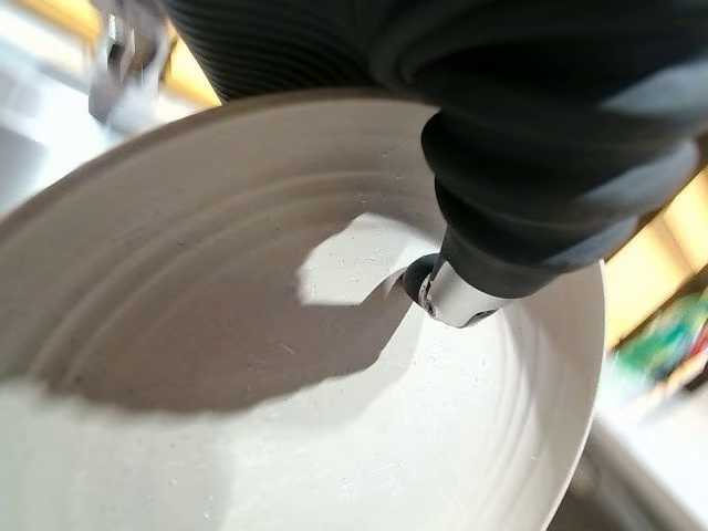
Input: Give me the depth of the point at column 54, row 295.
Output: 3.5 inches
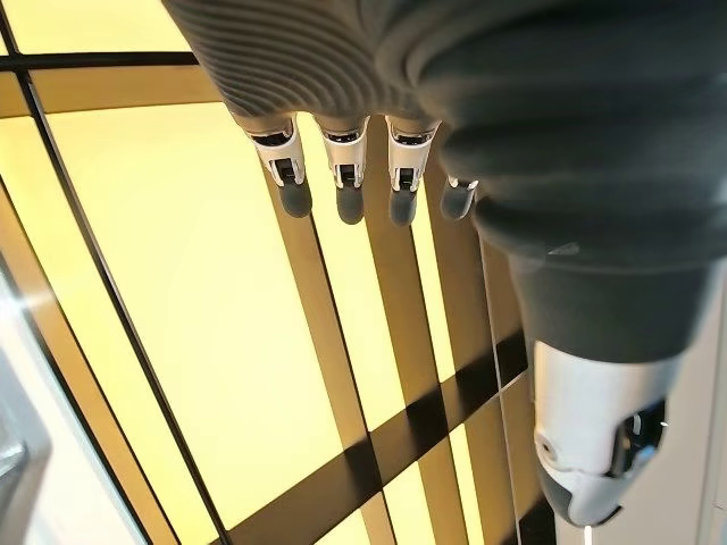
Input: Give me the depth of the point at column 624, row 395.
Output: 2.5 inches
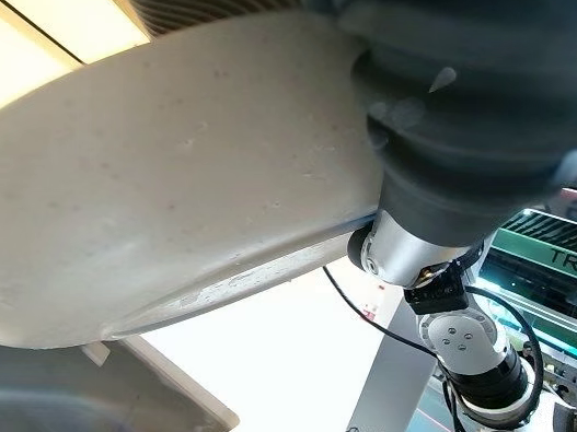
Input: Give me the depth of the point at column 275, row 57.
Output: 2.0 inches
